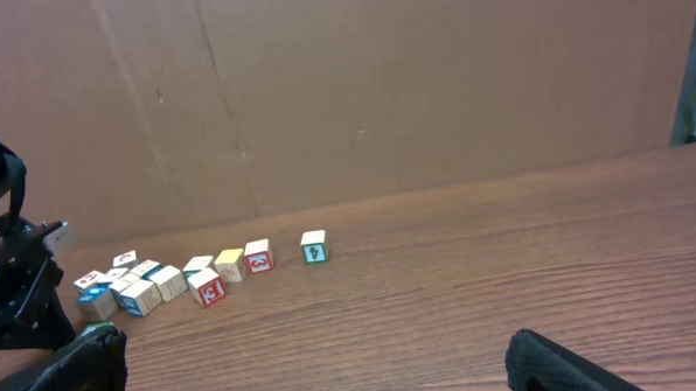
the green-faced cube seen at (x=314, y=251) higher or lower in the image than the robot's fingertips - higher
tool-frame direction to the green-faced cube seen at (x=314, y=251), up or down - down
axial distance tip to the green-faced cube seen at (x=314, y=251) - 0.340 metres
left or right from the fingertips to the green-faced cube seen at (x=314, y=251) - left
